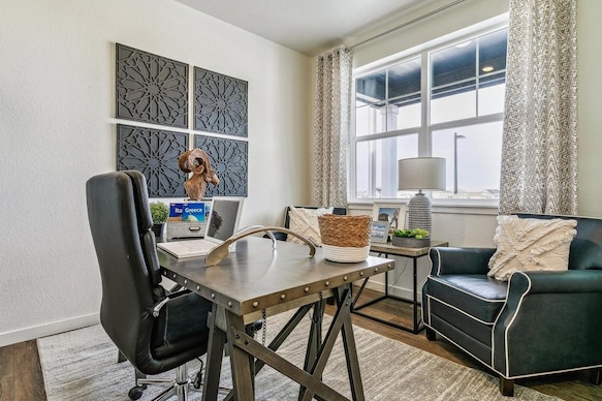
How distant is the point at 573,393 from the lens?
1689 mm

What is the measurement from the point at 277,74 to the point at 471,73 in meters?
2.04

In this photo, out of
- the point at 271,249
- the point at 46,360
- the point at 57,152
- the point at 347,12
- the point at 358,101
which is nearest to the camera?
the point at 271,249

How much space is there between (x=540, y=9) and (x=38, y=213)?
3.82m

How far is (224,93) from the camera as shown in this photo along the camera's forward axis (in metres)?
3.33

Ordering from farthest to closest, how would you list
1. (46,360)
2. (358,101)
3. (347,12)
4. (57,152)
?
1. (358,101)
2. (347,12)
3. (57,152)
4. (46,360)

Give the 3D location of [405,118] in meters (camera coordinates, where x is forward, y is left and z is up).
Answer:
(3.40, -1.08, 0.85)

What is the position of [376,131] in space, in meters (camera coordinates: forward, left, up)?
(3.65, -0.84, 0.76)

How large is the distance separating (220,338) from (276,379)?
2.91ft

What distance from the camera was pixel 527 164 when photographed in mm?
2349

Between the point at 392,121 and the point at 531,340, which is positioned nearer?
the point at 531,340

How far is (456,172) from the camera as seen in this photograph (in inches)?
118

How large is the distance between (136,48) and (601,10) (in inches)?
134

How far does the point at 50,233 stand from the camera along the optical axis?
7.83 ft

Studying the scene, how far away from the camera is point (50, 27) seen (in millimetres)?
2358

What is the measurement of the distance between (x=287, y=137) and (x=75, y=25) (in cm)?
222

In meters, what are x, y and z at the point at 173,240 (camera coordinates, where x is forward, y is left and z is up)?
(1.73, 0.67, -0.21)

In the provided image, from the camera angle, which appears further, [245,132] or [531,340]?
[245,132]

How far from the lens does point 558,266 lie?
1.91 m

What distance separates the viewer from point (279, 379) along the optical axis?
1805 mm

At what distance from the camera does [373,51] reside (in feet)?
11.5

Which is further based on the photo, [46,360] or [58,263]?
[58,263]

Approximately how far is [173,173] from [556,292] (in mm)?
2836
